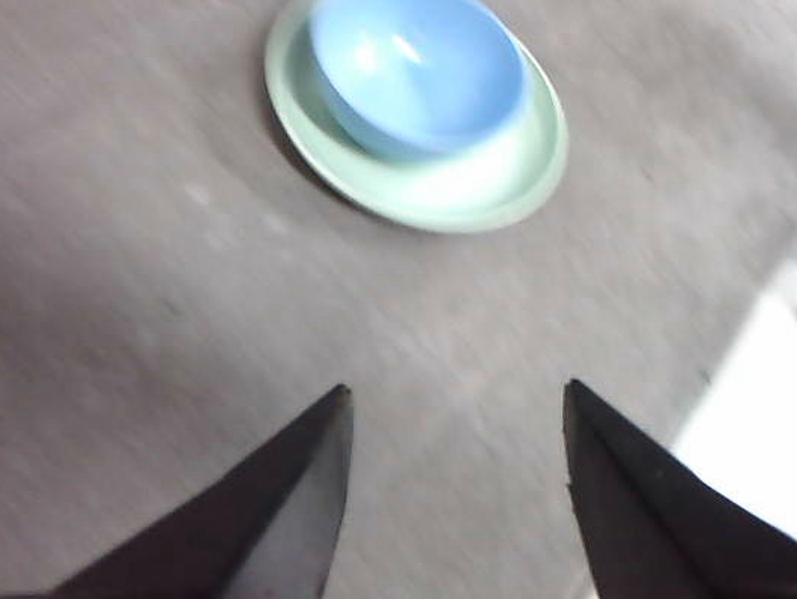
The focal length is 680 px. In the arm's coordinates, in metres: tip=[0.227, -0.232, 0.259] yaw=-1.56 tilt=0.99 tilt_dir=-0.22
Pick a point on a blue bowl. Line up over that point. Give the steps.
Blue bowl: pixel (424, 71)
Going straight down, the gripper lands at: (298, 582)
Offset right in the image ~ 0.044 m
Offset up in the image ~ 0.318 m
Image right, in the arm's axes = (cos(yaw), sin(yaw)) = (cos(-1.56), sin(-1.56)) = (0.011, -1.000)
Image up, in the arm's axes = (-sin(yaw), cos(yaw)) = (1.000, 0.011)
Move = offset right * image right + offset up * image up = 0.044 * (0.011, -1.000) + 0.318 * (1.000, 0.011) = (0.318, -0.041) m
Goal = tip + move = (0.227, -0.232) + (0.318, -0.041) = (0.545, -0.273) m
Distance to move = sqrt(0.318**2 + (-0.041)**2) = 0.321 m
Lined up before moving (within 0.02 m)? 0.321 >= 0.02, so no
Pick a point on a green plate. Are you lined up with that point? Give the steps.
Green plate: pixel (484, 188)
Going straight down, the gripper lands at: (298, 582)
Offset right in the image ~ 0.092 m
Offset up in the image ~ 0.236 m
Image right, in the arm's axes = (cos(yaw), sin(yaw)) = (cos(-1.56), sin(-1.56)) = (0.011, -1.000)
Image up, in the arm's axes = (-sin(yaw), cos(yaw)) = (1.000, 0.011)
Move = offset right * image right + offset up * image up = 0.092 * (0.011, -1.000) + 0.236 * (1.000, 0.011) = (0.237, -0.089) m
Goal = tip + move = (0.227, -0.232) + (0.237, -0.089) = (0.464, -0.321) m
Distance to move = sqrt(0.237**2 + (-0.089)**2) = 0.253 m
Lined up (within 0.02 m)? 0.253 >= 0.02, so no
